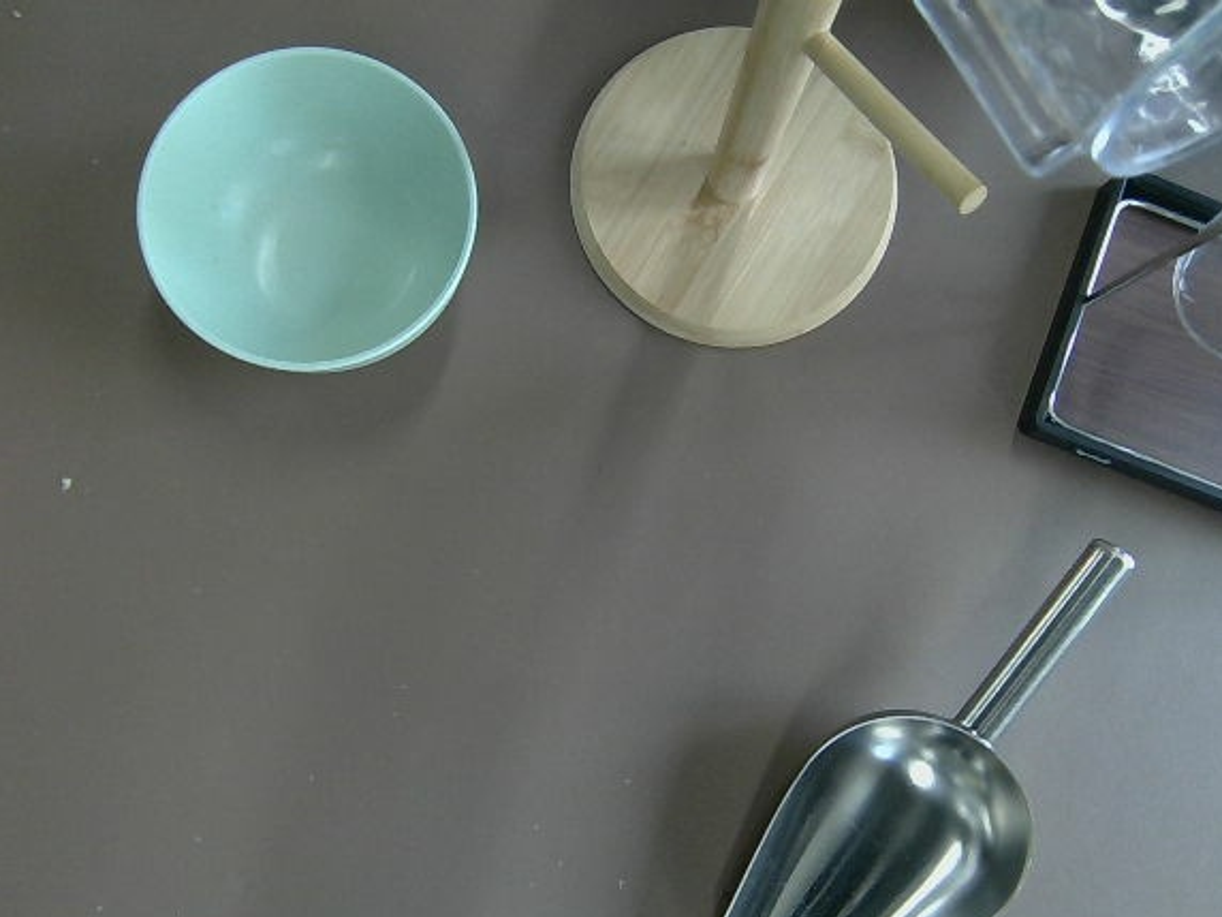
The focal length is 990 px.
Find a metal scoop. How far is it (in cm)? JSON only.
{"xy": [889, 856], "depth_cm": 40.7}
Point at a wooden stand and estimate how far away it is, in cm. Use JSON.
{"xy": [738, 193], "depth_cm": 43.7}
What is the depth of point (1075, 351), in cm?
45.1
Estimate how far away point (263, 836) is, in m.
0.420
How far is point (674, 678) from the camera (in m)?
0.434
